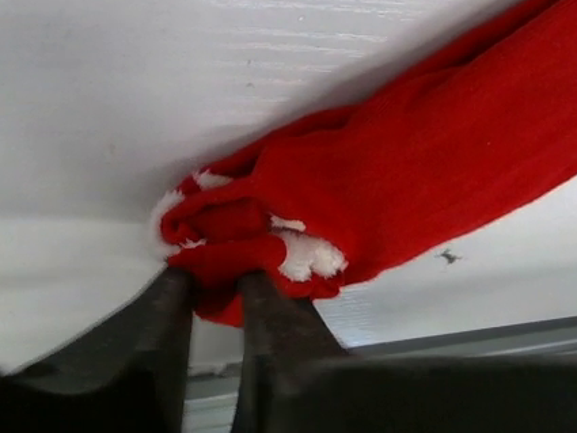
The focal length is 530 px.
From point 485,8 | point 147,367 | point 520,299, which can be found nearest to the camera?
point 147,367

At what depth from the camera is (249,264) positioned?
0.470ft

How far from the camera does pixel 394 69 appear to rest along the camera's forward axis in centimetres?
13.6

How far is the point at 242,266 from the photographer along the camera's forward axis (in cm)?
14.2

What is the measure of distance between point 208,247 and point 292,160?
3.3cm

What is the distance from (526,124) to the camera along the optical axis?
14.9 centimetres

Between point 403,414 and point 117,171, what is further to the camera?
point 117,171

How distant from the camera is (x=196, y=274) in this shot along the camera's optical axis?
13.7 cm

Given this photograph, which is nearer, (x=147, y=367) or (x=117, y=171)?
(x=147, y=367)

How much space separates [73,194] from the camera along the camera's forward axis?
13.7 centimetres

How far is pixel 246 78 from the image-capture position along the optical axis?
0.410 ft

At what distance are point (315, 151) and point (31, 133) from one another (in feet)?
0.232

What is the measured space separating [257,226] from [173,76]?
0.047 metres

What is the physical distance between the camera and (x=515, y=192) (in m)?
0.168

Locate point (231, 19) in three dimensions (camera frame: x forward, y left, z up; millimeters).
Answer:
(112, 12, 42)

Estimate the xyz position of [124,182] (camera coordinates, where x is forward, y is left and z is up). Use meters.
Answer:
(0.139, 0.044, 0.009)

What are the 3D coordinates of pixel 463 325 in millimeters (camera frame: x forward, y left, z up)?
(279, -88, -55)

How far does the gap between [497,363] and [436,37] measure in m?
0.112

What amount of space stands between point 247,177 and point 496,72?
6.6cm

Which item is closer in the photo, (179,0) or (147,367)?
(147,367)

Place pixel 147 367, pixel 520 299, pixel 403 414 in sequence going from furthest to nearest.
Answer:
pixel 520 299 → pixel 147 367 → pixel 403 414

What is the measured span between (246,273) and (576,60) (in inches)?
3.85

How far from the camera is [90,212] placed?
0.144 metres
